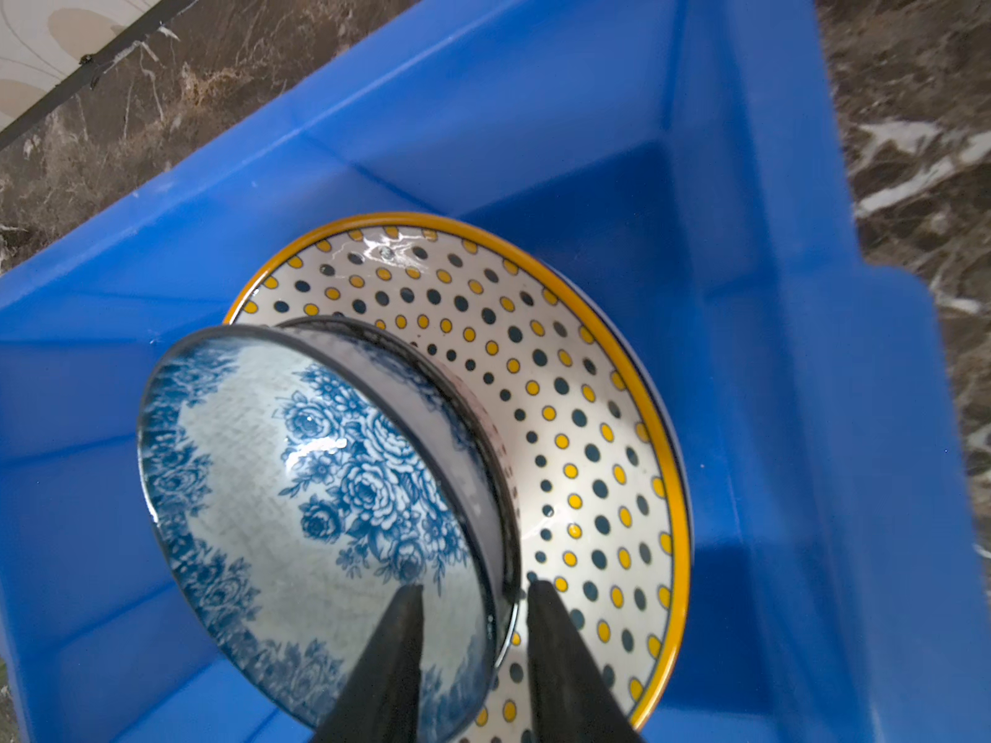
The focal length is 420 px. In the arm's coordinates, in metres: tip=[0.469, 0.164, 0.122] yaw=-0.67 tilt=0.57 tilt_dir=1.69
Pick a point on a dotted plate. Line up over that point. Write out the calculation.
Dotted plate: pixel (420, 274)
Where the gripper would land: (547, 497)
Error right in the picture ≈ -0.044 m
Error up in the picture ≈ 0.078 m
Picture right, in the arm's axes = (cos(yaw), sin(yaw)) = (cos(-0.67), sin(-0.67)) = (0.784, -0.621)
Picture up, in the arm's axes = (-sin(yaw), cos(yaw)) = (0.621, 0.784)
Move = error right × picture right + error up × picture up = -0.044 × (0.784, -0.621) + 0.078 × (0.621, 0.784) = (0.014, 0.088) m
Goal = tip + move = (0.469, 0.164) + (0.014, 0.088) = (0.483, 0.252) m
Length of the move = √(0.014² + 0.088²) = 0.089 m
Lined up before the move (within 0.02 m)? 0.089 ≥ 0.02, so no
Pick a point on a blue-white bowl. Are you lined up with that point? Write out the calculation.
Blue-white bowl: pixel (329, 488)
Where the gripper would land: (547, 497)
Error right in the picture ≈ -0.075 m
Error up in the picture ≈ 0.003 m
Picture right, in the arm's axes = (cos(yaw), sin(yaw)) = (cos(-0.67), sin(-0.67)) = (0.784, -0.621)
Picture up, in the arm's axes = (-sin(yaw), cos(yaw)) = (0.621, 0.784)
Move = error right × picture right + error up × picture up = -0.075 × (0.784, -0.621) + 0.003 × (0.621, 0.784) = (-0.057, 0.049) m
Goal = tip + move = (0.469, 0.164) + (-0.057, 0.049) = (0.412, 0.213) m
Length of the move = √((-0.057)² + 0.049²) = 0.075 m
Lined up (within 0.02 m)? 0.075 ≥ 0.02, so no
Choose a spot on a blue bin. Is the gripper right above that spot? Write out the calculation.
Blue bin: pixel (622, 132)
Where the gripper would land: (547, 497)
Error right in the picture ≈ 0.024 m
Error up in the picture ≈ 0.125 m
Picture right, in the arm's axes = (cos(yaw), sin(yaw)) = (cos(-0.67), sin(-0.67)) = (0.784, -0.621)
Picture up, in the arm's axes = (-sin(yaw), cos(yaw)) = (0.621, 0.784)
Move = error right × picture right + error up × picture up = 0.024 × (0.784, -0.621) + 0.125 × (0.621, 0.784) = (0.096, 0.083) m
Goal = tip + move = (0.469, 0.164) + (0.096, 0.083) = (0.565, 0.247) m
Length of the move = √(0.096² + 0.083²) = 0.127 m
Lined up (within 0.02 m)? 0.127 ≥ 0.02, so no
